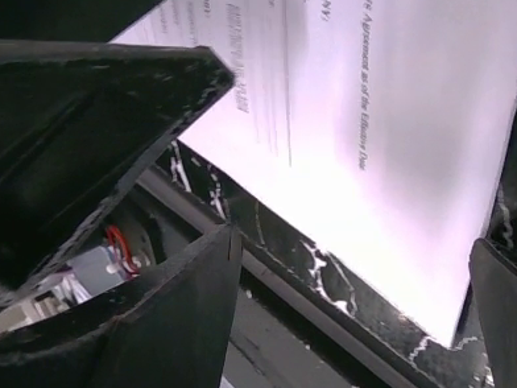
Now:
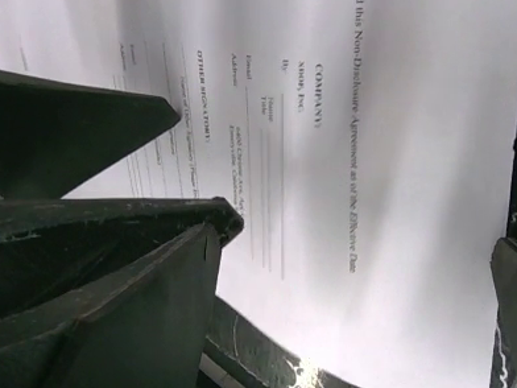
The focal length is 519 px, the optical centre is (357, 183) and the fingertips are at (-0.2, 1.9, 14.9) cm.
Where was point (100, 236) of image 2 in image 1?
[66, 82]
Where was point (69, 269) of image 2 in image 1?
[35, 122]
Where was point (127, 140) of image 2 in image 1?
[125, 10]
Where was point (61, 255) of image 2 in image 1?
[23, 104]
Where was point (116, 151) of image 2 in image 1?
[116, 22]
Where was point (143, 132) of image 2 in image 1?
[141, 1]
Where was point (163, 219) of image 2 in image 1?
[137, 66]
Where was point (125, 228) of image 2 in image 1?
[94, 74]
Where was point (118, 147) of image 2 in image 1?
[117, 17]
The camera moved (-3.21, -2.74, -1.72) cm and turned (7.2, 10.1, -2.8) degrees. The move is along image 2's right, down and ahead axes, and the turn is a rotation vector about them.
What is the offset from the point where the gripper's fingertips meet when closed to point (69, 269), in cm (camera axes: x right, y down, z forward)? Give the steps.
Match in image 1: (35, 122)
Lens distortion: small
Corrected for the turn = (35, 122) rotated by (-7.2, -10.1, 2.8) degrees = (-102, 164)
Parallax in x = -102 - 69 = -171 px
Pixels from centre = -102 - 357 = -459 px
Depth = (focal length · move right - pixels from centre · move ahead) / parallax = (519 · (-3.21) - (-459) · (-1.72)) / (-171) = (-1665.99 - 789.48) / (-171) = -2455.47 / (-171) = 14.4 cm
Right of the camera = (x - centre x) · depth / focal length = (69 - 357) · 14.4 / 519 = -8.0 cm
Down from the camera = (y - centre y) · depth / focal length = (269 - 183) · 14.4 / 519 = 2.4 cm
Offset = (right, down, depth) - fingertips = (-8.0, 2.4, 14.4) - (-0.2, 1.9, 14.9) = (-7.8, 0.5, -0.5) cm
Would closing now pinch that exact spot? no
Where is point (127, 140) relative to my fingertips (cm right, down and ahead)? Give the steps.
Match in image 1: (125, 10)
Lens distortion: small
Corrected for the turn = (125, 10) rotated by (-7.2, -10.1, 2.8) degrees = (24, 53)
Parallax in x = 24 - 127 = -103 px
Pixels from centre = 24 - 357 = -333 px
Depth = (focal length · move right - pixels from centre · move ahead) / parallax = (519 · (-3.21) - (-333) · (-1.72)) / (-103) = (-1665.99 - 572.76) / (-103) = -2238.75 / (-103) = 21.7 cm
Right of the camera = (x - centre x) · depth / focal length = (127 - 357) · 21.7 / 519 = -9.6 cm
Down from the camera = (y - centre y) · depth / focal length = (140 - 183) · 21.7 / 519 = -1.8 cm
Offset = (right, down, depth) - fingertips = (-9.6, -1.8, 21.7) - (-0.2, 1.9, 14.9) = (-9.4, -3.7, 6.8) cm
Would closing now pinch that exact spot? no
